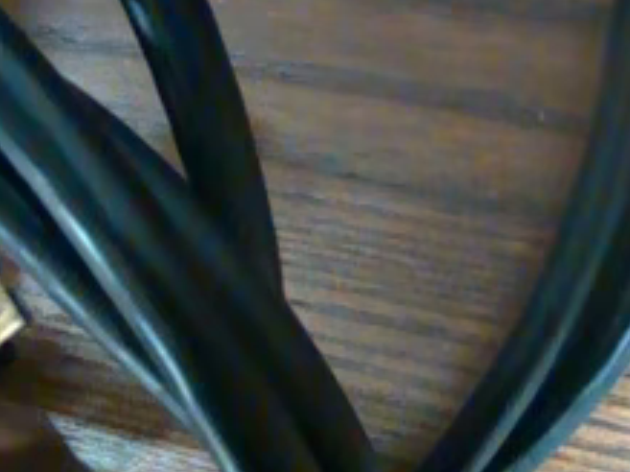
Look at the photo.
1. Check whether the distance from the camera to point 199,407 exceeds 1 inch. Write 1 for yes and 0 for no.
1
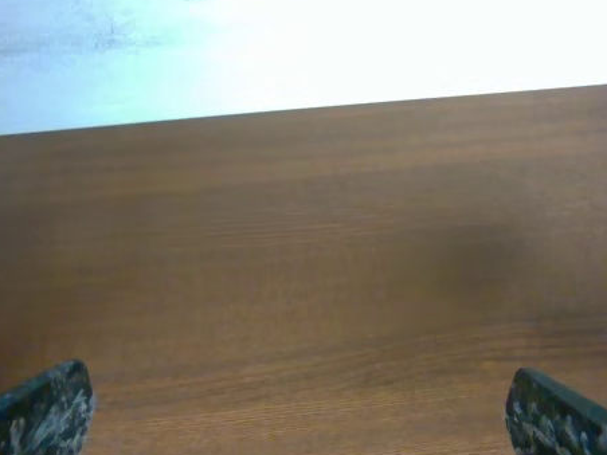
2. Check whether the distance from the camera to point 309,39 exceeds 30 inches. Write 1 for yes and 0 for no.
0
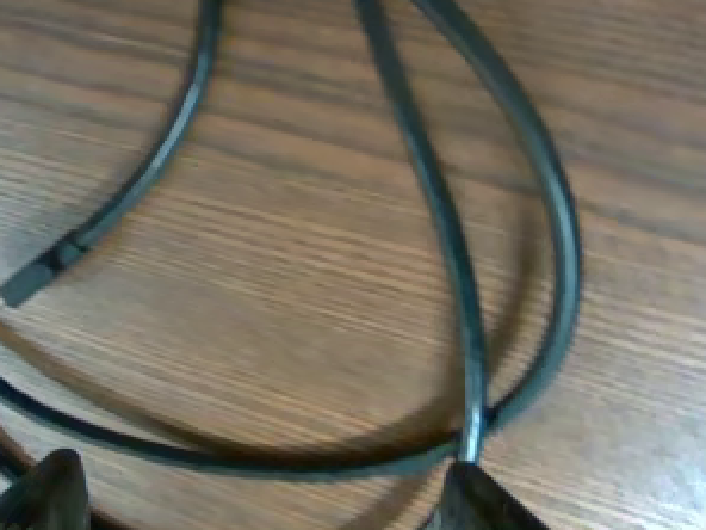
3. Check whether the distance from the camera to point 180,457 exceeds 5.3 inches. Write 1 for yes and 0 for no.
1
